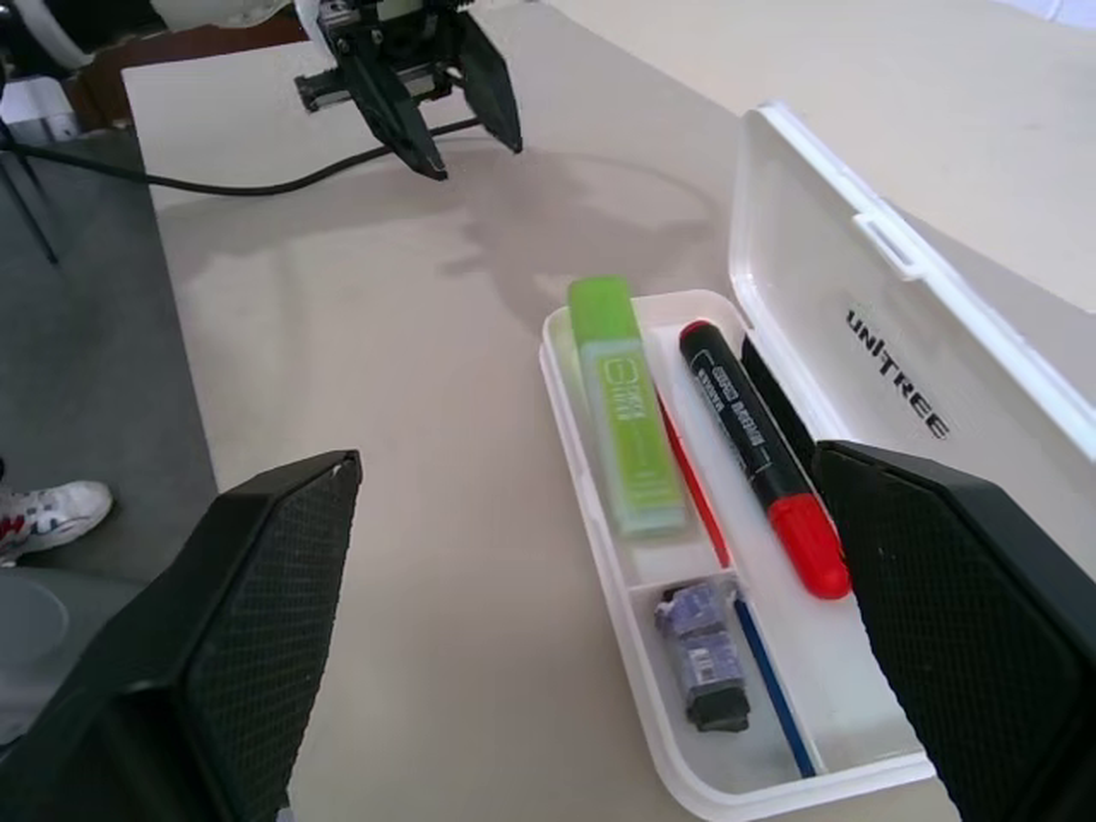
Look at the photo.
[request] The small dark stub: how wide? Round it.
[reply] 2 cm
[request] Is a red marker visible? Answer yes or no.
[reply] Yes
